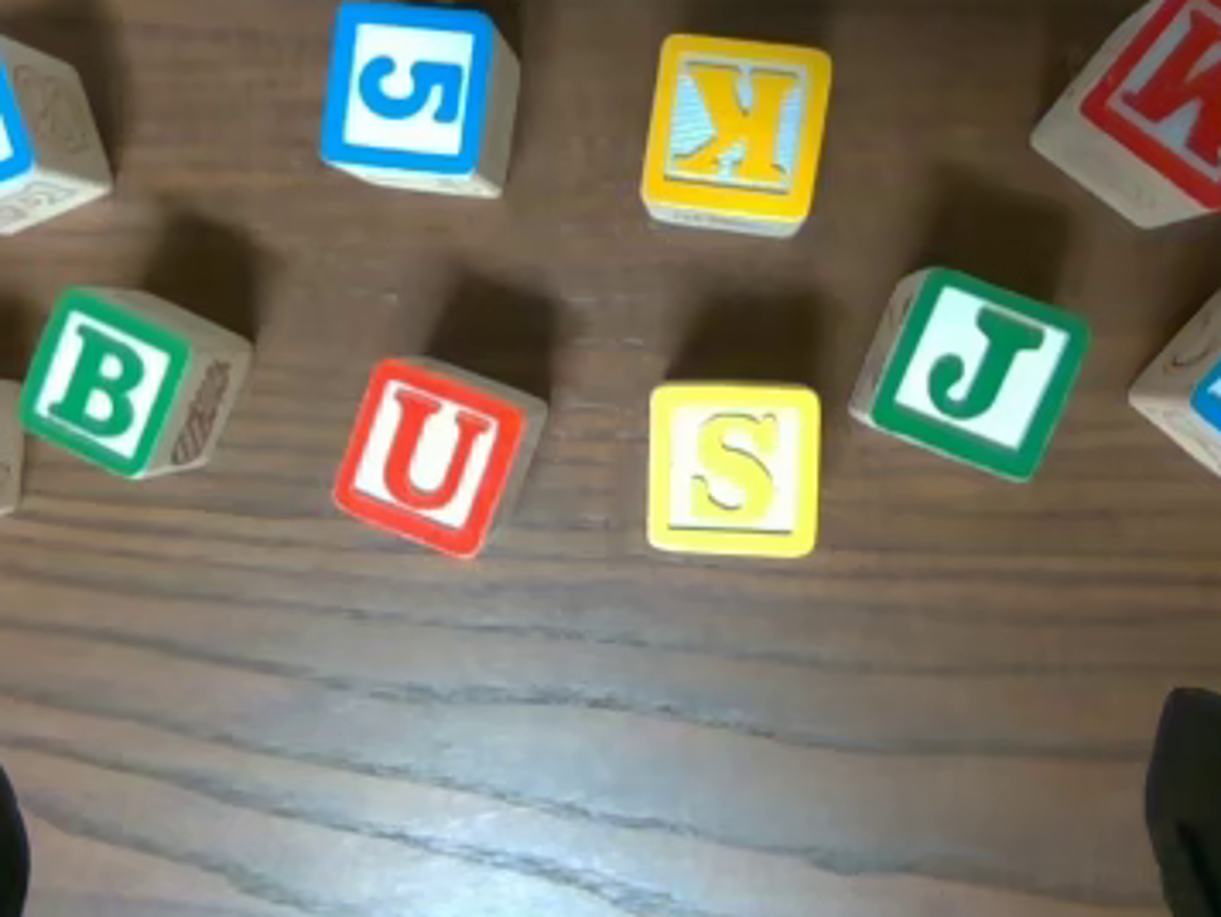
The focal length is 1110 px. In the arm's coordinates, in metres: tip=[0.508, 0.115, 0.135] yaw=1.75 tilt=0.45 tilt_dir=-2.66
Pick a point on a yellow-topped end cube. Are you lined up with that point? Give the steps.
Yellow-topped end cube: at (733, 491)
Where the gripper would land: (649, 584)
Error right in the image ≈ 0.016 m
Error up in the image ≈ 0.021 m
Image right, in the arm's axes = (cos(yaw), sin(yaw)) = (cos(1.75), sin(1.75)) = (-0.178, 0.984)
Image up, in the arm's axes = (-sin(yaw), cos(yaw)) = (-0.984, -0.178)
Move = error right × image right + error up × image up = 0.016 × (-0.178, 0.984) + 0.021 × (-0.984, -0.178) = (-0.024, 0.012) m
Target = tip + move = (0.508, 0.115) + (-0.024, 0.012) = (0.484, 0.127) m
Distance to move = √((-0.024)² + 0.012²) = 0.027 m
Lined up (within 0.02 m)? 0.027 ≥ 0.02, so no
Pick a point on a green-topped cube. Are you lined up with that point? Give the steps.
Green-topped cube: at (966, 381)
Where the gripper would land: (649, 584)
Error right in the image ≈ 0.056 m
Error up in the image ≈ 0.041 m
Image right, in the arm's axes = (cos(yaw), sin(yaw)) = (cos(1.75), sin(1.75)) = (-0.178, 0.984)
Image up, in the arm's axes = (-sin(yaw), cos(yaw)) = (-0.984, -0.178)
Move = error right × image right + error up × image up = 0.056 × (-0.178, 0.984) + 0.041 × (-0.984, -0.178) = (-0.050, 0.048) m
Target = tip + move = (0.508, 0.115) + (-0.050, 0.048) = (0.458, 0.163) m
Distance to move = √((-0.050)² + 0.048²) = 0.069 m
Lined up (within 0.02 m)? 0.069 ≥ 0.02, so no
